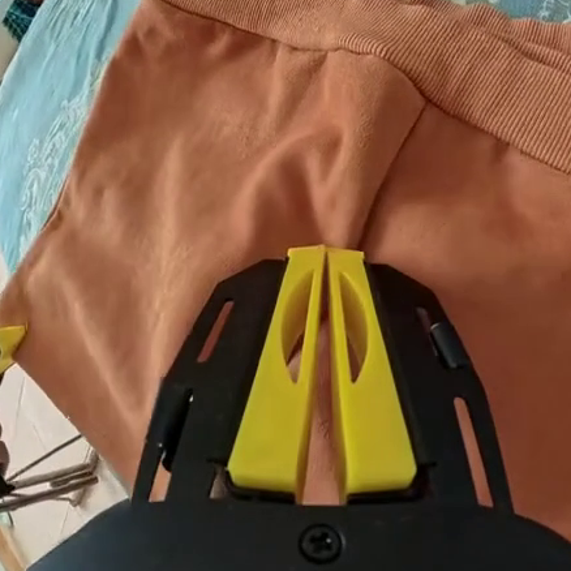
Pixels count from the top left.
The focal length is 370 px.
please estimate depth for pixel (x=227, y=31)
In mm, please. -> 241 mm
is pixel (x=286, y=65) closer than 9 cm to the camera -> no
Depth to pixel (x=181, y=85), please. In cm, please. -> 26.7 cm
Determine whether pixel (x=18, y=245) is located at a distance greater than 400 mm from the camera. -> yes
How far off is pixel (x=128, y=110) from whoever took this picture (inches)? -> 11.3 in
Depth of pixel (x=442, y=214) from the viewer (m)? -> 0.166 m
